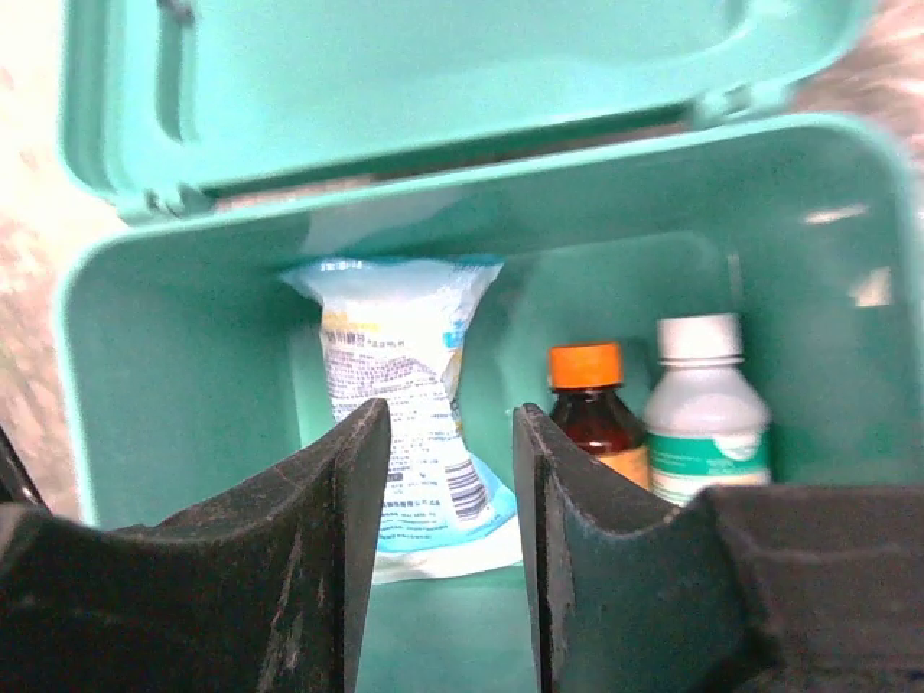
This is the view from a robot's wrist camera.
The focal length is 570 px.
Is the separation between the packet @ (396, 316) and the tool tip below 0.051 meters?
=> no
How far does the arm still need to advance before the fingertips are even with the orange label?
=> 0.019 meters
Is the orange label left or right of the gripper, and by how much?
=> right by 0.062 meters
